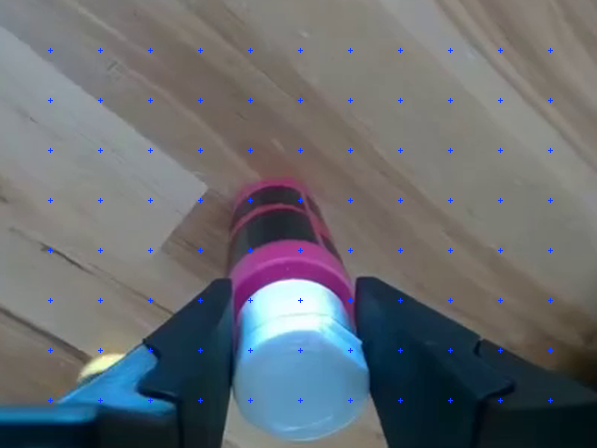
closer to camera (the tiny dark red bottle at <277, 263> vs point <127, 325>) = The tiny dark red bottle at <277, 263>
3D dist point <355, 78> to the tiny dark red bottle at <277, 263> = 0.09 meters
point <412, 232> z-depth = 0.20 meters
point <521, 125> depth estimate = 0.19 meters
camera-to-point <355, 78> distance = 0.18 meters
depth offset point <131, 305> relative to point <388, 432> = 0.10 meters
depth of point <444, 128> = 0.19 meters
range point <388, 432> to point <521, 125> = 0.15 meters
